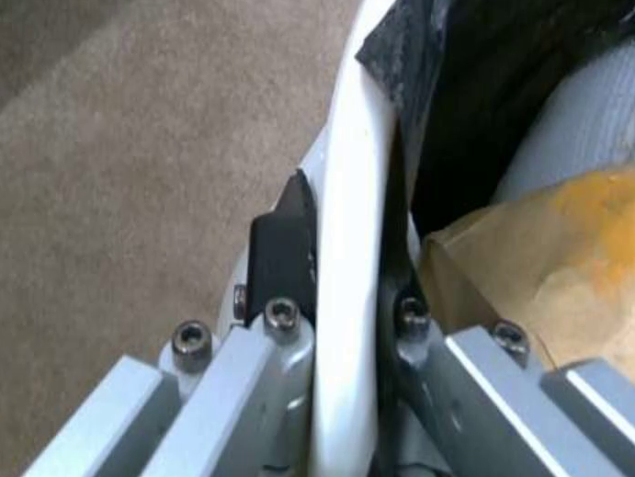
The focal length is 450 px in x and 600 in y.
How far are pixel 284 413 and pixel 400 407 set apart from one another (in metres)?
0.023

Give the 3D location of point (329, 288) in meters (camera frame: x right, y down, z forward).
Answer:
(0.002, 0.007, 0.089)

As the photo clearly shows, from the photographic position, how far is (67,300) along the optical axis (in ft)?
1.367

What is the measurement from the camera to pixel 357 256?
0.091 metres

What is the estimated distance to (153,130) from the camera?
1.676 ft

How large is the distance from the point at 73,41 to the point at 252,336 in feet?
1.849

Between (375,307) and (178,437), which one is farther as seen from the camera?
(375,307)

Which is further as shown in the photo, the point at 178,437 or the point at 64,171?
the point at 64,171

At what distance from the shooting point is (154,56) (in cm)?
55.0

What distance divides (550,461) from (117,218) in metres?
0.467

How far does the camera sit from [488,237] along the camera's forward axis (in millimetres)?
145

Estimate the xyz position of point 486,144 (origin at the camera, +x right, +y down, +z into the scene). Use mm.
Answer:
(73, -31, 201)

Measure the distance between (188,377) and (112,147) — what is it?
1.514 ft

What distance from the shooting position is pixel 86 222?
44.9cm

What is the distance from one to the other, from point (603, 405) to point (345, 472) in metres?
0.043

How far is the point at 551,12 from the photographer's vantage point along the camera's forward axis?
168 mm

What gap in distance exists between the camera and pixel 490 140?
200 millimetres

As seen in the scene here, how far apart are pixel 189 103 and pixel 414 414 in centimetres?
50.6

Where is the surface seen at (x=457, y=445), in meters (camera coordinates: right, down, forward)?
(0.024, 0.027, 0.083)

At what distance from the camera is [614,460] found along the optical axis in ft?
0.245

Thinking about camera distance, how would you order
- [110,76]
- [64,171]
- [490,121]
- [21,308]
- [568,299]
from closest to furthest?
[568,299] < [490,121] < [21,308] < [64,171] < [110,76]

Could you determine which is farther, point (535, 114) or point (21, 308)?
point (21, 308)

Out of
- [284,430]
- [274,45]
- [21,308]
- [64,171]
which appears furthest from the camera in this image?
[274,45]
